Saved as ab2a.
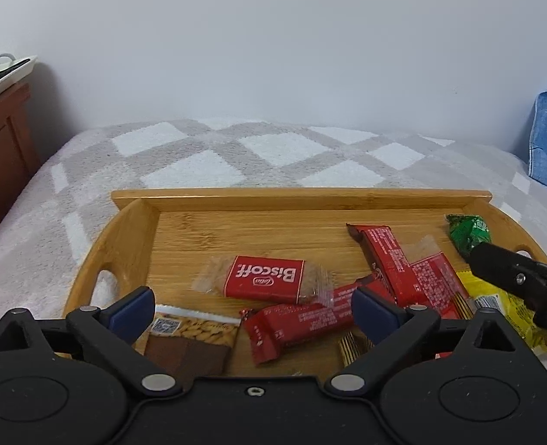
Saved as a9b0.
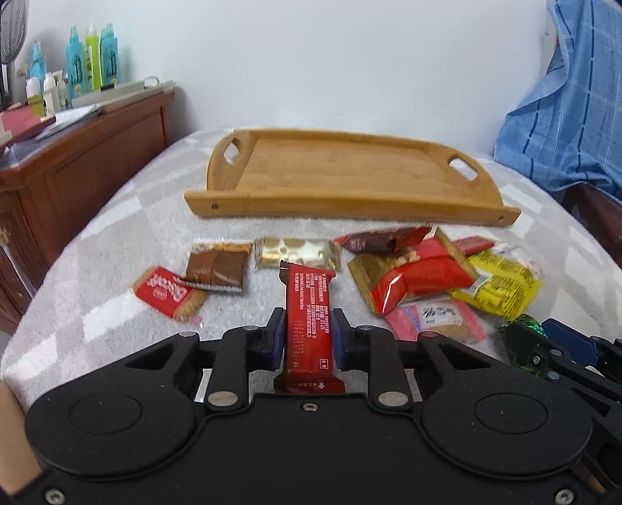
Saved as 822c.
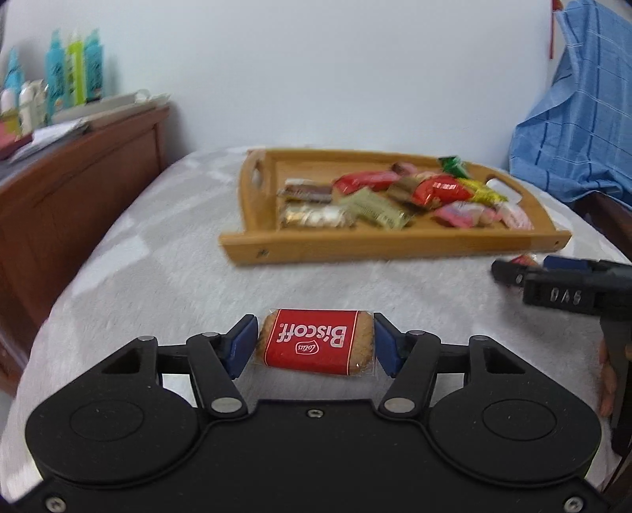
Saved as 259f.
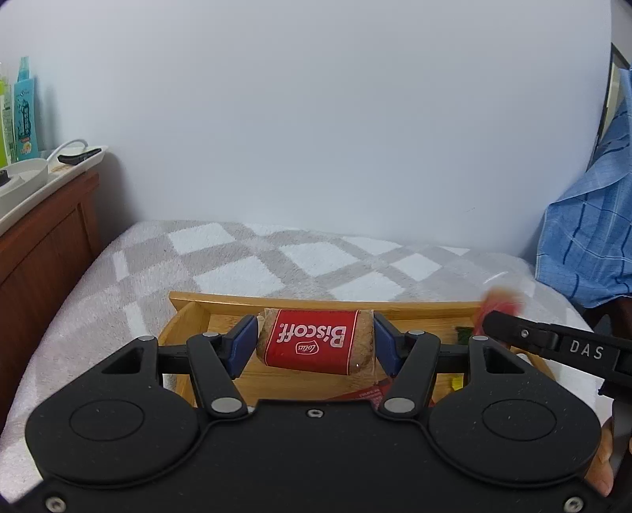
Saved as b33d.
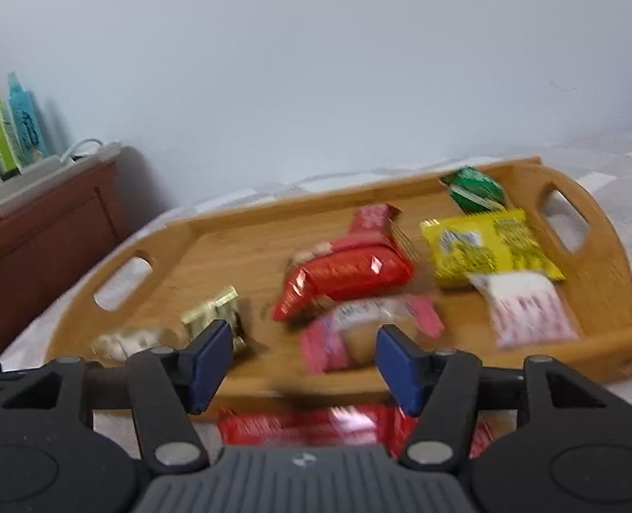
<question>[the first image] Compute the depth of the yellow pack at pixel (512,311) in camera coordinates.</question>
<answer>Approximately 18.8 centimetres.</answer>
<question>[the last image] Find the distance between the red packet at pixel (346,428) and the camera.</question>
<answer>Approximately 15.8 centimetres.</answer>
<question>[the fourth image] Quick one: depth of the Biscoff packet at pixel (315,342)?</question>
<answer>Approximately 13.0 centimetres.</answer>
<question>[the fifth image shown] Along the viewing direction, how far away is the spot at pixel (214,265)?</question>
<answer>Approximately 36.1 centimetres.</answer>
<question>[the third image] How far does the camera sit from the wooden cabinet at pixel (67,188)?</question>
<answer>Approximately 24.1 centimetres.</answer>
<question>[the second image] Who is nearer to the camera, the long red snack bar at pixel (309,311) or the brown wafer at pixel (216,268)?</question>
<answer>The long red snack bar.</answer>
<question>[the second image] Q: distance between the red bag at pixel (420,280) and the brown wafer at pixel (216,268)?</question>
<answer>Approximately 14.7 centimetres.</answer>
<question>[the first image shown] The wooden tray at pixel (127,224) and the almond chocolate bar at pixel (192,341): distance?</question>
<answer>Approximately 10.4 centimetres.</answer>
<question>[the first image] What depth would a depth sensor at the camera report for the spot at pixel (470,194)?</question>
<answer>Approximately 28.7 centimetres.</answer>
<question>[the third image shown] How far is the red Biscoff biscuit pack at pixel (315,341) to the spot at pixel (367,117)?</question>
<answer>Approximately 62.2 centimetres.</answer>
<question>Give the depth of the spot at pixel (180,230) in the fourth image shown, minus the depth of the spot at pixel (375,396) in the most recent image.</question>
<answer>27.2 centimetres.</answer>
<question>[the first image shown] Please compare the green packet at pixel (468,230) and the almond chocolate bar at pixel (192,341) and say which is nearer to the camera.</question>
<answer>The almond chocolate bar.</answer>
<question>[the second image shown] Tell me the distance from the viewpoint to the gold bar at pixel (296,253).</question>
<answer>Approximately 22.5 centimetres.</answer>
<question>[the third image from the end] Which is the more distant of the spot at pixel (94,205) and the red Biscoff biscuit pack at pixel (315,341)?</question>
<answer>The spot at pixel (94,205).</answer>
